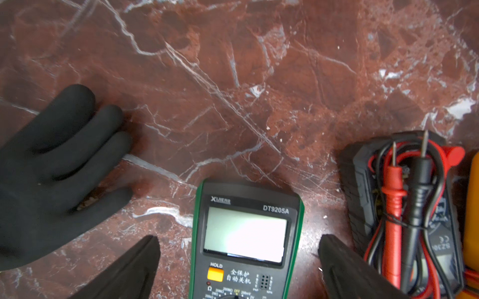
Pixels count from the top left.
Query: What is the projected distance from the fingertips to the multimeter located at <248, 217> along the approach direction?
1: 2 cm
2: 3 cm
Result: 2: 3 cm
